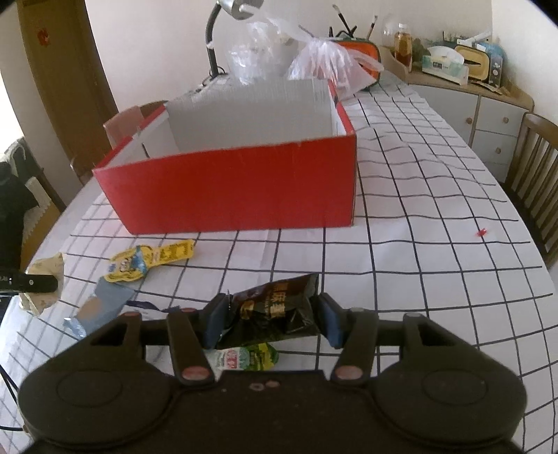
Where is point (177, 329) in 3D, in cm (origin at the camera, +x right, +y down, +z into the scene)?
(-3.2, 3.0, 7.7)

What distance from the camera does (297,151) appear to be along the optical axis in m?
0.20

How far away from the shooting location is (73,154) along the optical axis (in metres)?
1.65

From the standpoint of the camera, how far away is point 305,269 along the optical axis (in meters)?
0.24

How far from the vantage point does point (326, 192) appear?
231 mm

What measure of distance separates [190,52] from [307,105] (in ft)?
2.81

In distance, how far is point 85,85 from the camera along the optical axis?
5.322ft

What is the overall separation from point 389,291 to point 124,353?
0.20 metres

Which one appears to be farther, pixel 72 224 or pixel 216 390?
pixel 72 224

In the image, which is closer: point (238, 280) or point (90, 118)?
point (238, 280)

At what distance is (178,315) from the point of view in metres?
0.09

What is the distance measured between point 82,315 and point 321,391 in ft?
0.86

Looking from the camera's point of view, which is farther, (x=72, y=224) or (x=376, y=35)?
(x=376, y=35)

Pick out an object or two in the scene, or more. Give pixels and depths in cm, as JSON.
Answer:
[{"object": "blue-grey sachet", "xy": [101, 306], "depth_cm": 22.0}, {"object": "small green-and-white packet", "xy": [244, 358], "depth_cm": 17.1}, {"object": "dark brown snack packet", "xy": [276, 311], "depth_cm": 11.8}, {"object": "open red box", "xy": [237, 192], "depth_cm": 23.7}, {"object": "checked cloth", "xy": [419, 244], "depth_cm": 23.4}]

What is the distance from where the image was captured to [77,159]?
1.998 feet

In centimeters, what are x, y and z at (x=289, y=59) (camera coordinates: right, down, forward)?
(4.0, -47.2, 57.2)

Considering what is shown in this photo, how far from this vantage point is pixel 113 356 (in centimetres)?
5.5

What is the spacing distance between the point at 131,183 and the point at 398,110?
0.53 meters
